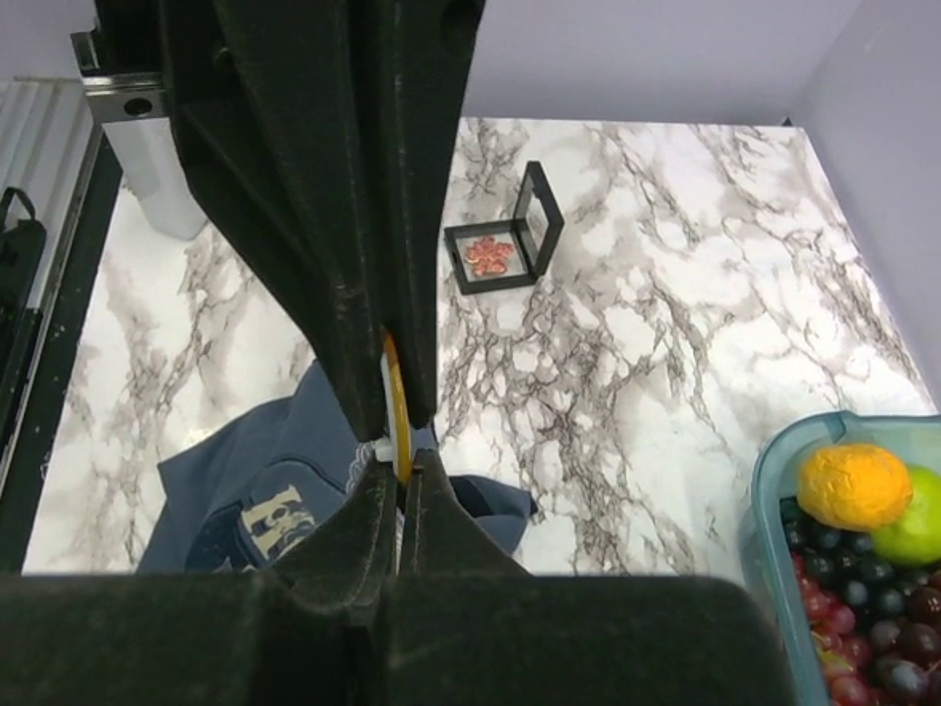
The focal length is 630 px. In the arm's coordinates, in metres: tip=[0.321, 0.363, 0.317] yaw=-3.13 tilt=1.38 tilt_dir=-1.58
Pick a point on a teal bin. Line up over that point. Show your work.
Teal bin: at (911, 438)
Where the gripper would land: (378, 636)
Offset right in the picture ≈ 0.358 m
Offset up in the picture ≈ 0.114 m
Picture right, in the arm's axes = (cos(yaw), sin(yaw)) = (cos(-3.13), sin(-3.13)) = (-1.000, -0.012)
Picture up, in the arm's axes = (-sin(yaw), cos(yaw)) = (0.012, -1.000)
Move = offset right × picture right + offset up × picture up = 0.358 × (-1.000, -0.012) + 0.114 × (0.012, -1.000) = (-0.357, -0.118) m
Goal = tip + move = (0.321, 0.363) + (-0.357, -0.118) = (-0.036, 0.245) m
Distance to move = √((-0.357)² + (-0.118)²) = 0.376 m
Lined up before the move (within 0.02 m)? 0.376 ≥ 0.02, so no
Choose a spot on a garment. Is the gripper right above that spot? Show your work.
Garment: at (254, 489)
Where the gripper would land: (378, 636)
Offset right in the picture ≈ -0.080 m
Offset up in the picture ≈ 0.077 m
Picture right, in the arm's axes = (cos(yaw), sin(yaw)) = (cos(-3.13), sin(-3.13)) = (-1.000, -0.012)
Picture up, in the arm's axes = (-sin(yaw), cos(yaw)) = (0.012, -1.000)
Move = offset right × picture right + offset up × picture up = -0.080 × (-1.000, -0.012) + 0.077 × (0.012, -1.000) = (0.081, -0.076) m
Goal = tip + move = (0.321, 0.363) + (0.081, -0.076) = (0.402, 0.287) m
Distance to move = √(0.081² + (-0.076)²) = 0.111 m
Lined up (within 0.02 m)? 0.111 ≥ 0.02, so no
